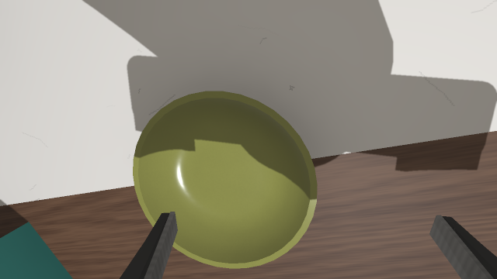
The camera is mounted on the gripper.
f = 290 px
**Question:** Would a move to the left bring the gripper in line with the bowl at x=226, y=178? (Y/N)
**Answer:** Y

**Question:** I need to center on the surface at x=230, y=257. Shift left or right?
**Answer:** left

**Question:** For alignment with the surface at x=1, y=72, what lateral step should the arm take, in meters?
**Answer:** left: 0.167

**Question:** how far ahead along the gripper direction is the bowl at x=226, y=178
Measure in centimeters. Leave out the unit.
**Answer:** 4.4

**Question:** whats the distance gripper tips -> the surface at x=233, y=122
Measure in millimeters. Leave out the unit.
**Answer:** 60

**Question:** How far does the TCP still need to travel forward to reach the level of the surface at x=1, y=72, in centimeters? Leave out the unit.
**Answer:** 8.3

